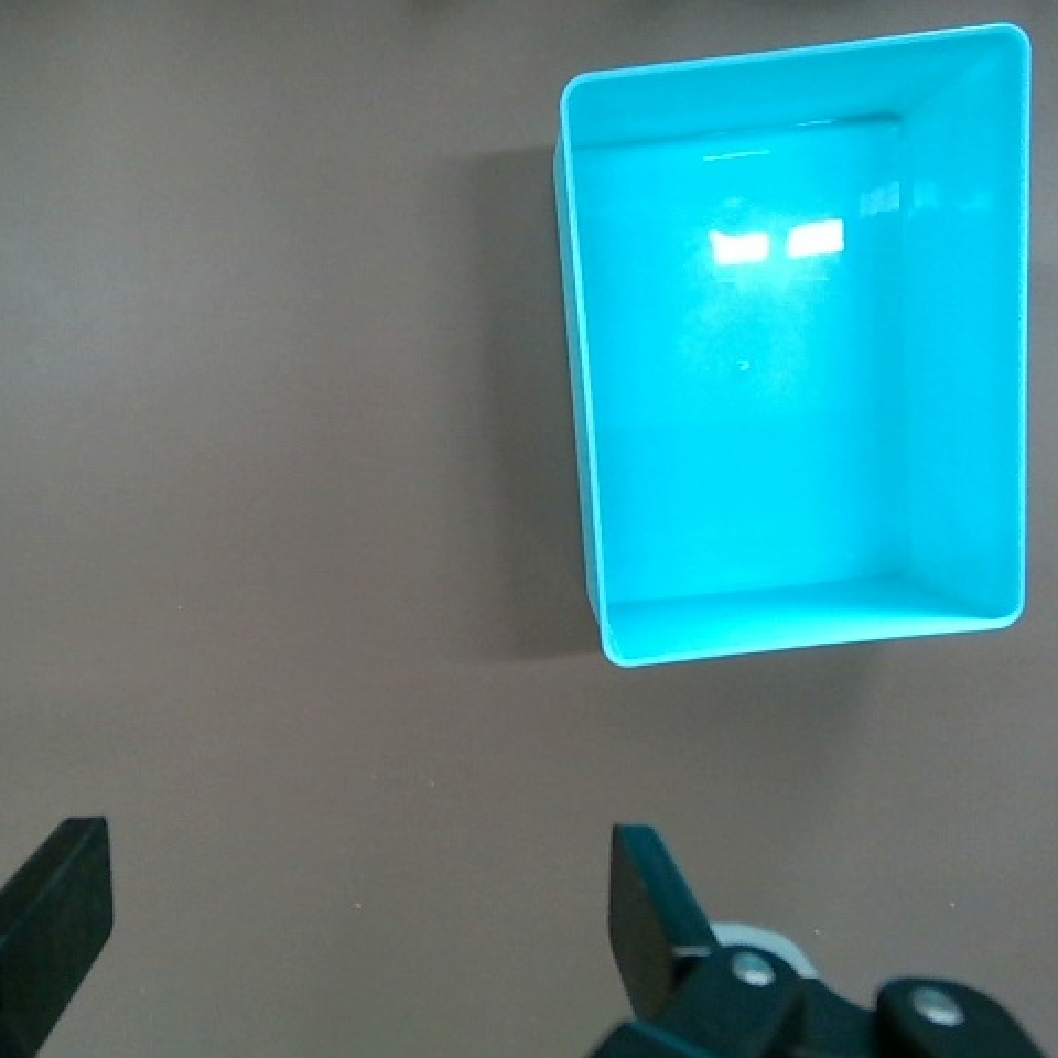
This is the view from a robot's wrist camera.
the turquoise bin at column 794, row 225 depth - 0.542 m
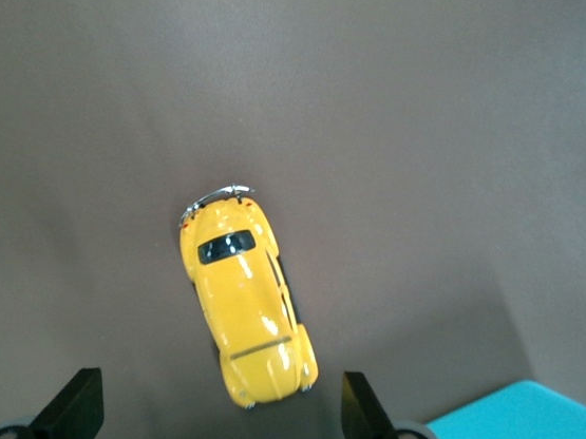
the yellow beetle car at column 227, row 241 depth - 0.187 m
